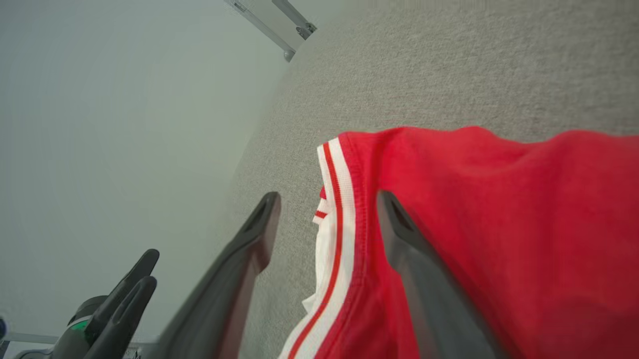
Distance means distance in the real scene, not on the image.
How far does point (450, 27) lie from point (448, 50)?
0.096 feet

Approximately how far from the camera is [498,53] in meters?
0.16

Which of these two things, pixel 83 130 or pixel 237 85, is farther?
pixel 237 85

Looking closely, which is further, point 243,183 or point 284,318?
point 243,183

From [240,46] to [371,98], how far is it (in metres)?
0.73

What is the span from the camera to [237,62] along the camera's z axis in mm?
811

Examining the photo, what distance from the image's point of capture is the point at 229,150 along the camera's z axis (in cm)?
79.9

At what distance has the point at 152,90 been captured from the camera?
0.63 meters

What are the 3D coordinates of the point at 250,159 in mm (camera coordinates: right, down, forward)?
(-123, -32, 439)

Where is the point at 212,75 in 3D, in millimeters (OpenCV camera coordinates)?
(-340, -323, 776)

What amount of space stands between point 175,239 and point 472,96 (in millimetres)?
764

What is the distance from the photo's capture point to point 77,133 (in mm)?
533

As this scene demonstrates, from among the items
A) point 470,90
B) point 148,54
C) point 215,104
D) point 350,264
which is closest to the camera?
point 350,264

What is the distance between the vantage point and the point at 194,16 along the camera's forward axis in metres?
0.72

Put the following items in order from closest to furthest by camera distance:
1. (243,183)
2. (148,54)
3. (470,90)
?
1. (470,90)
2. (243,183)
3. (148,54)

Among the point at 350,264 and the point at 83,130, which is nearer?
the point at 350,264

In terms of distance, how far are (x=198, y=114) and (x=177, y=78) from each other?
0.371 feet

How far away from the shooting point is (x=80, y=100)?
0.53 metres

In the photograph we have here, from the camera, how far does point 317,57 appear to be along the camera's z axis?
0.39m

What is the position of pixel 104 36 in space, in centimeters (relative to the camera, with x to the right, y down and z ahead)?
(-49.7, -32.5, 54.3)

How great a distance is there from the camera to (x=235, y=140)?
33.01 inches

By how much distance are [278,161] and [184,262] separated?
1.704ft

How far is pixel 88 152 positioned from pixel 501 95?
764 millimetres
